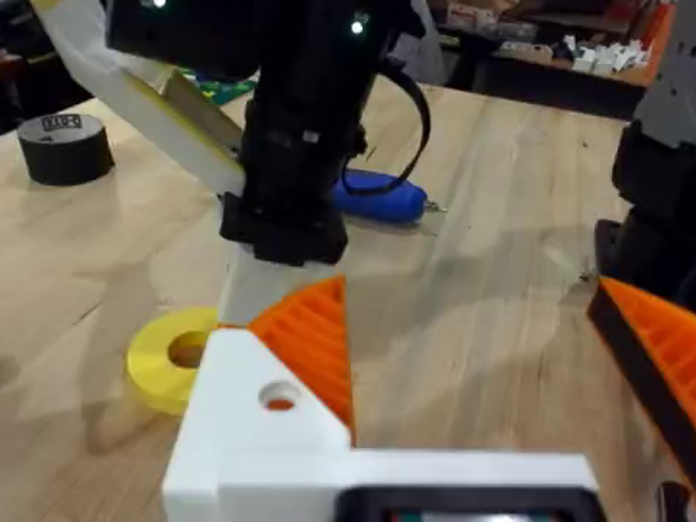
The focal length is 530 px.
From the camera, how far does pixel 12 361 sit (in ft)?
1.185

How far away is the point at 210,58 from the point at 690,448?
21.5cm

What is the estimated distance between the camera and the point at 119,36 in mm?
209

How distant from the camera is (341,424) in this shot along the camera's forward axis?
12.6 centimetres

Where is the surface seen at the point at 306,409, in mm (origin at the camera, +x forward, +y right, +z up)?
(128, -10, -36)

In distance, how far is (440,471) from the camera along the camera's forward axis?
101mm

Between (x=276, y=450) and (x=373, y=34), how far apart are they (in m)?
0.179

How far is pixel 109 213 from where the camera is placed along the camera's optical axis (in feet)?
1.722

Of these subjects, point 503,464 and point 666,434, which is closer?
point 503,464

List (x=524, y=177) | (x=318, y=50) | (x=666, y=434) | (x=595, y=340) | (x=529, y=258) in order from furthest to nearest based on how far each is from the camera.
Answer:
(x=524, y=177) > (x=529, y=258) > (x=595, y=340) > (x=318, y=50) > (x=666, y=434)

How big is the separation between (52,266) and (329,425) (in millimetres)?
412

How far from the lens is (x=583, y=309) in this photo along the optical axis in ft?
1.517

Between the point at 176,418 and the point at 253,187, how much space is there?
167 millimetres

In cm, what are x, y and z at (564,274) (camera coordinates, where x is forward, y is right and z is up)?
(50.2, 20.6, -1.3)

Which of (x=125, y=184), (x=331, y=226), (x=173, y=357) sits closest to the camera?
(x=331, y=226)

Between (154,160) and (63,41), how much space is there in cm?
42.0

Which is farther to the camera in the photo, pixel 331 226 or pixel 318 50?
pixel 331 226

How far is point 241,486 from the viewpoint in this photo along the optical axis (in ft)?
0.339

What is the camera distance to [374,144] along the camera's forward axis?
0.722 meters

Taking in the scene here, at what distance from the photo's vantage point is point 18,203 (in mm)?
527

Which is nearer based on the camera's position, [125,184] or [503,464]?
[503,464]

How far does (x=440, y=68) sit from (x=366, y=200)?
1.336 m

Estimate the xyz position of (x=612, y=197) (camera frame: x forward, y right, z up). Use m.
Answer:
(0.644, 0.322, 0.077)
